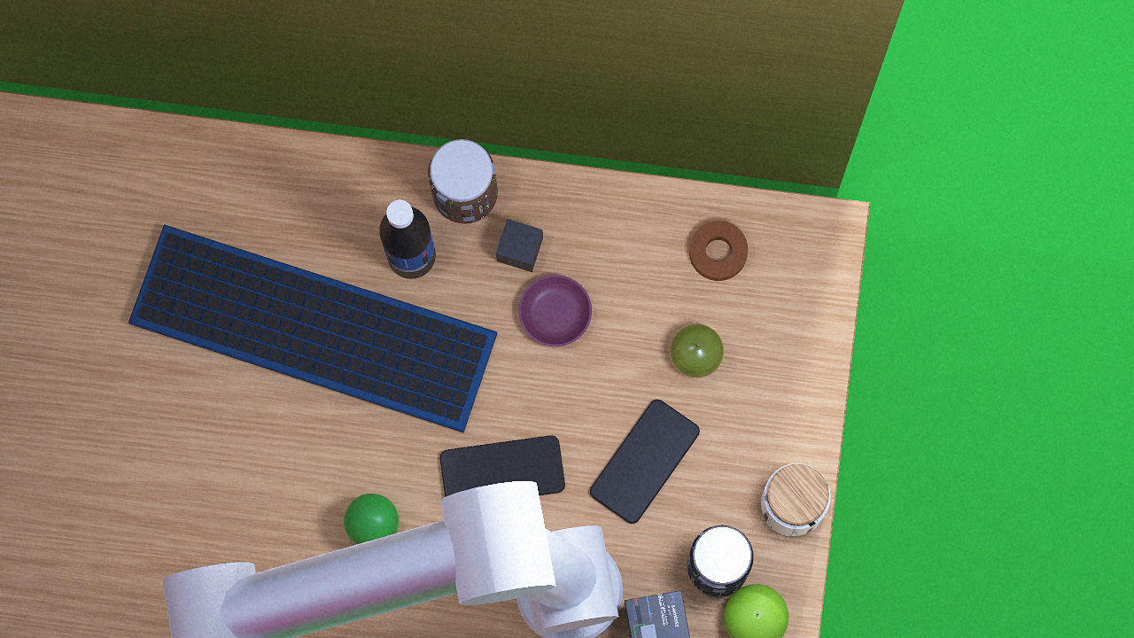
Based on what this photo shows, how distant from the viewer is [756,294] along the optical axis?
11.913ft

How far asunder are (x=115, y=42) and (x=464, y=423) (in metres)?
1.080

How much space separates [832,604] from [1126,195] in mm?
796

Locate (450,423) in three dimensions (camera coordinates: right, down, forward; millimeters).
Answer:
(-142, 127, 3589)

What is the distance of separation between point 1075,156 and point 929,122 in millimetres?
235

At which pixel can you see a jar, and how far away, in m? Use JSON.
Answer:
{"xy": [719, 561], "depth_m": 3.446}

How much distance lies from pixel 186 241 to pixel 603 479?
1.943 ft

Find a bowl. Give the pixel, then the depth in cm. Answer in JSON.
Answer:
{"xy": [555, 310], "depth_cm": 362.5}

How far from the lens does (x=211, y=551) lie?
357.6 cm

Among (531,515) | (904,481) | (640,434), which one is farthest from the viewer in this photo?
(904,481)

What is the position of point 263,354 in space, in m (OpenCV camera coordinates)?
(-0.371, 0.044, 3.605)

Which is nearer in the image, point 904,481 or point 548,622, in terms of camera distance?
point 548,622

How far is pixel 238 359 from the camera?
3.616 m

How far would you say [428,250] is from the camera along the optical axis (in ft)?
11.642

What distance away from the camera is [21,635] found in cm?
355.8

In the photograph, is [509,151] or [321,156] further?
[509,151]

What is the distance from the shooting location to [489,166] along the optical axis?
354.0 centimetres

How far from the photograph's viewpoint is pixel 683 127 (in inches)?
172.95

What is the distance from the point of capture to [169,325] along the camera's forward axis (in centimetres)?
361.3
